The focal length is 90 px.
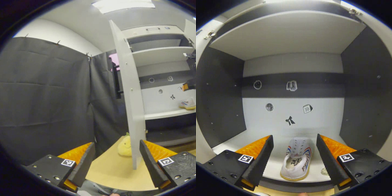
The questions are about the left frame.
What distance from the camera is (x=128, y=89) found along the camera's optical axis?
0.244 meters

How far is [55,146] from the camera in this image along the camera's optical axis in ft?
1.849

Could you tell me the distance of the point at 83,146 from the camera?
129 millimetres

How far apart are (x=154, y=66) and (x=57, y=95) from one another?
996 mm

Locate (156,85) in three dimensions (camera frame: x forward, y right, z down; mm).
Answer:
(628, 506, -129)

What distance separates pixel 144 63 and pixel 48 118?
1.044 m

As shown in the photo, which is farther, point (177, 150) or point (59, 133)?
point (59, 133)

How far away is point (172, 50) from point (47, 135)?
4.095 feet

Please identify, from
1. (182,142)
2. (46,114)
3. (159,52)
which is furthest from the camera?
(46,114)

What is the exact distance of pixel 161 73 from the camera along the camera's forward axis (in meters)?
0.592

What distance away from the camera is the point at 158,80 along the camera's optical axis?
0.611 metres

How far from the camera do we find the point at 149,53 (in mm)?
498

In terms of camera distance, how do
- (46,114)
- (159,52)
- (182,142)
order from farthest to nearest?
(46,114) > (159,52) > (182,142)

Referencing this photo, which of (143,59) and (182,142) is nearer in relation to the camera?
(182,142)

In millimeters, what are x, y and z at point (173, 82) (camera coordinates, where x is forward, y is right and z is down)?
(522, 640, -160)

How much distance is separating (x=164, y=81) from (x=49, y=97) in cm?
106.7

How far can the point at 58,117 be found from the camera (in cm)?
73.9

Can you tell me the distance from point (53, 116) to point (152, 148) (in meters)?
0.791

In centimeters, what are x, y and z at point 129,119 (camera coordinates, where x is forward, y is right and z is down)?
(23.2, 9.0, 7.2)

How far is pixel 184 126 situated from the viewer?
0.389 meters

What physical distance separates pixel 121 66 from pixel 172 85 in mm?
621

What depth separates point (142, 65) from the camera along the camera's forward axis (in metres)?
0.711
